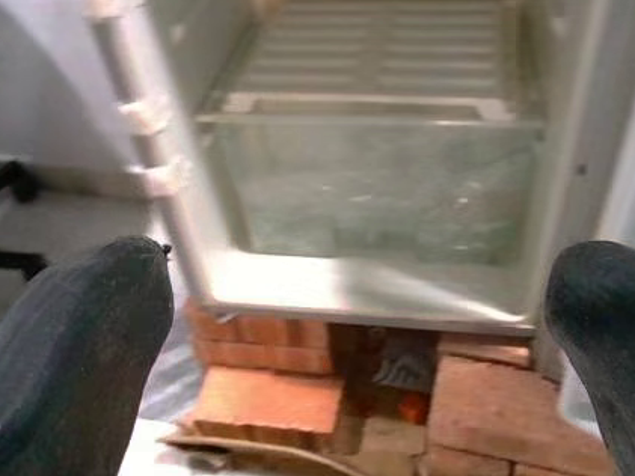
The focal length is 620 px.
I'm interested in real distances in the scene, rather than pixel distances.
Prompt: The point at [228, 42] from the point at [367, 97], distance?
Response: About 23.1 centimetres

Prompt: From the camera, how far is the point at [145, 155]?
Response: About 65.2 centimetres

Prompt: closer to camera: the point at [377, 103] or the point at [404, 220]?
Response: The point at [377, 103]

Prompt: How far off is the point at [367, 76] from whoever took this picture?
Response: About 70.1 centimetres

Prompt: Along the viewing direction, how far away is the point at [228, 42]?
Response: About 79.3 centimetres

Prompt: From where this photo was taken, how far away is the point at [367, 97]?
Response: About 66.8 centimetres

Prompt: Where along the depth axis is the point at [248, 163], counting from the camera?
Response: About 76.1 centimetres

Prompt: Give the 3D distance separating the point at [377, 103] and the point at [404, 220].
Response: About 18.3 centimetres

